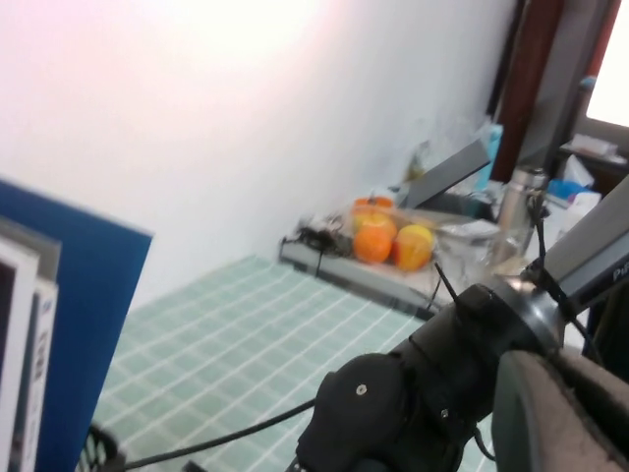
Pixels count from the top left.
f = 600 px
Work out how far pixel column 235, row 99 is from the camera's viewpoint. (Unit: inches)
33.1 in, roughly.
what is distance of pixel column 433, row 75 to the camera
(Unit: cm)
Roughly 147.1 cm from the viewpoint.
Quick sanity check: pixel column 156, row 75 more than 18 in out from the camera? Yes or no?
yes
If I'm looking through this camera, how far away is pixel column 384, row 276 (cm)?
The camera is 102.1 cm from pixel column 384, row 276.
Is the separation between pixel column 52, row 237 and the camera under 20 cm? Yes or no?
no
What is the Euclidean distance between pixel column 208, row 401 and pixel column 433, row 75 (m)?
Somewhere around 1.085 m.
